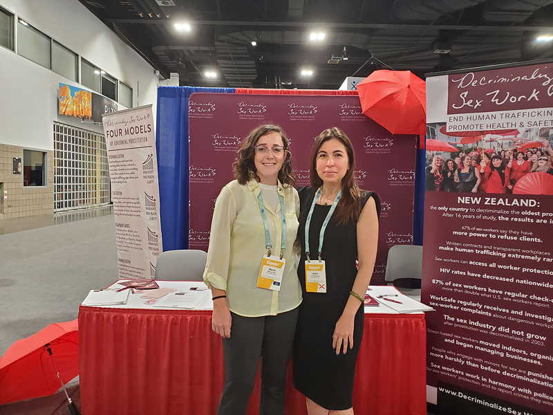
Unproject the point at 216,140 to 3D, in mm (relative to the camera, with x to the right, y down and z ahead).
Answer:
(-662, -731, 3984)

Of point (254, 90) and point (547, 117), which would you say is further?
point (254, 90)

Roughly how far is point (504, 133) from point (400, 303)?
3.47ft

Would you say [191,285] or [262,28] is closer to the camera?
[191,285]

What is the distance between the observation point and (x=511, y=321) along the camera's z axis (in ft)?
6.20

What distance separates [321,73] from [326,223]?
11.8 meters

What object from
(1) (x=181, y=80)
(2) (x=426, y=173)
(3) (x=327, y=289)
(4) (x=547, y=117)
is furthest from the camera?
(1) (x=181, y=80)

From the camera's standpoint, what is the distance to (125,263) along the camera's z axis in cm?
409

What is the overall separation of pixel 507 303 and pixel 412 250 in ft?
5.35

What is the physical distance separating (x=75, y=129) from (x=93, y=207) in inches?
118

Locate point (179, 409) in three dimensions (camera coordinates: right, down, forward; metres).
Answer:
(-0.50, 1.05, 1.89)

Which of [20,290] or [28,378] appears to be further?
[20,290]

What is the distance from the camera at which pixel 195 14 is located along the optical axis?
8.00 m

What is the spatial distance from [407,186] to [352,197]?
280 cm

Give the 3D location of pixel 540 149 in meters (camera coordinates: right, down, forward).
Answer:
(1.31, -0.29, 1.80)

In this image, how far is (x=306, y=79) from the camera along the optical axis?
1263 cm

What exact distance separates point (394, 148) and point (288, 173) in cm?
271

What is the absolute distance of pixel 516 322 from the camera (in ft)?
6.16

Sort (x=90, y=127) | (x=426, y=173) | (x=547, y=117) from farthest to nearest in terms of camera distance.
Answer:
1. (x=90, y=127)
2. (x=426, y=173)
3. (x=547, y=117)

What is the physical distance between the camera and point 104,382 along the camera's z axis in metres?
1.88

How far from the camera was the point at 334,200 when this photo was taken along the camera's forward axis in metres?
1.50

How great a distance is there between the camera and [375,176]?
158 inches

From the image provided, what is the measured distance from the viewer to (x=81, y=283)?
4.65m
